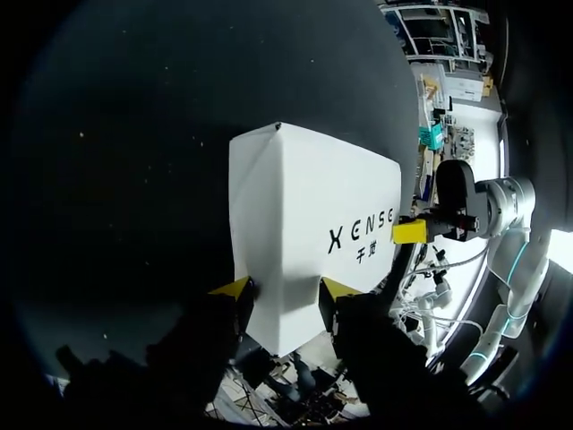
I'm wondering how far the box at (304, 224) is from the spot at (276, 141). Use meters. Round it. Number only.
0.04

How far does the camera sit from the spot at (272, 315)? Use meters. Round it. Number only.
0.10

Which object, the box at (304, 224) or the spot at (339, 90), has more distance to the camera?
spot at (339, 90)

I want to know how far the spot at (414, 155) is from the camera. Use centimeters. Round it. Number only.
47

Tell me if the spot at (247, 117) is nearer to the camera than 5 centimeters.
No.

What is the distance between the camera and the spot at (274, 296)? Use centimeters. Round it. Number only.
9

